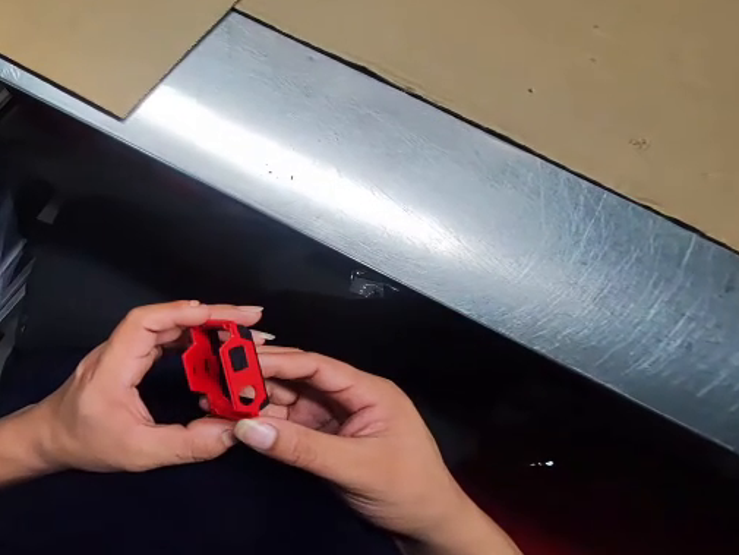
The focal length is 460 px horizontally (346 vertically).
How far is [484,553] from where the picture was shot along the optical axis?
267 mm

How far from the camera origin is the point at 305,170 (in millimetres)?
284

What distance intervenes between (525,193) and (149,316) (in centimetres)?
24.0

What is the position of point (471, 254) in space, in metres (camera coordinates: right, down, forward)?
(0.052, -0.019, 0.328)

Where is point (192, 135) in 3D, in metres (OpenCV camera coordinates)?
(-0.094, -0.111, 0.254)

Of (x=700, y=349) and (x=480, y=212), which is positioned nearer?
(x=480, y=212)

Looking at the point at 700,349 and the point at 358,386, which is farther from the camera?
the point at 700,349

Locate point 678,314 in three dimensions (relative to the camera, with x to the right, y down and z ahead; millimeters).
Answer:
(158, 26, 384)

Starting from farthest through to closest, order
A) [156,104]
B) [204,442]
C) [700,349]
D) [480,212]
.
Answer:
[700,349], [480,212], [156,104], [204,442]

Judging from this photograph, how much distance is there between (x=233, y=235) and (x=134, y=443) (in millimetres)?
651

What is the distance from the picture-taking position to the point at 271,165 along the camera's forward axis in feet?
0.902

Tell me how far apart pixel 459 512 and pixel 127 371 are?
16.8cm

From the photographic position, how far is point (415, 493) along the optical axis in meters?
0.240

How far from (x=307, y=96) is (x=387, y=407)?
0.744 ft

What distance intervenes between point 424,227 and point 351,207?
45 mm

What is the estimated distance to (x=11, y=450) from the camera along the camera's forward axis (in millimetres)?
201

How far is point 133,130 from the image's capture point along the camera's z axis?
0.239 meters

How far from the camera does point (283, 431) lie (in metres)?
0.216

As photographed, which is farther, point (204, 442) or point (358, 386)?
point (358, 386)

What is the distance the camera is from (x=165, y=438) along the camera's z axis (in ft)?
0.676

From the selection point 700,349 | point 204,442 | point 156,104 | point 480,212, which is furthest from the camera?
point 700,349

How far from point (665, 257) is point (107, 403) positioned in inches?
13.29

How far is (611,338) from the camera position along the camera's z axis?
0.368 meters
